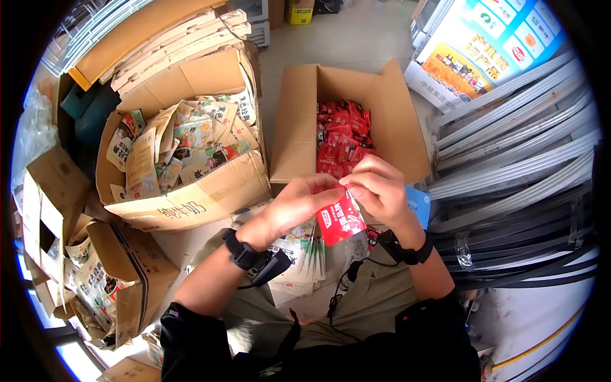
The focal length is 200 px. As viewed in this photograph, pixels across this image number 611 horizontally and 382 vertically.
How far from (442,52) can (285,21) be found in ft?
4.181

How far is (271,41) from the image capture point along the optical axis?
131.4 centimetres

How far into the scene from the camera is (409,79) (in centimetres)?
105.1

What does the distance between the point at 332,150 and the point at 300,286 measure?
578mm

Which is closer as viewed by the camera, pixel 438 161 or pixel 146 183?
pixel 146 183

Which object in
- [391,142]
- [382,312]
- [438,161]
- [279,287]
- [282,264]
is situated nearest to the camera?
[282,264]

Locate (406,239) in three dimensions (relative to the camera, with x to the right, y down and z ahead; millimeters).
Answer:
(155, 79, 278)

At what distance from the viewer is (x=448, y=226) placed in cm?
76.8

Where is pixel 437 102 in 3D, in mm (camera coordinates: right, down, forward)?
(899, -610, 1056)

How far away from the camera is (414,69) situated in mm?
953

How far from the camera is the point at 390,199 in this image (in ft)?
0.778

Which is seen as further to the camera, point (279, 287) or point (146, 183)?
point (279, 287)

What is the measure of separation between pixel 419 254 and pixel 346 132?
60.8 cm

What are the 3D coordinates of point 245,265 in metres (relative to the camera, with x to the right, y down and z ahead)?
(-0.092, 0.108, 0.255)

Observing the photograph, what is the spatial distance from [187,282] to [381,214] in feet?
0.992

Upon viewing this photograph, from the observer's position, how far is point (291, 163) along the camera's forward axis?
598 millimetres

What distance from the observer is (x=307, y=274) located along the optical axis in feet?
2.467

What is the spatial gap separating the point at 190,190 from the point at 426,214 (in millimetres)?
898

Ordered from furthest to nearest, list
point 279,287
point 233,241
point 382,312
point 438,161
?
point 438,161 → point 279,287 → point 382,312 → point 233,241

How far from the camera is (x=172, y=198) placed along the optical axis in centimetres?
39.1

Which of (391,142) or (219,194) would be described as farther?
(391,142)

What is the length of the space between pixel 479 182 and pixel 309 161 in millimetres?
811

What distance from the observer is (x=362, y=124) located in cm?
85.5
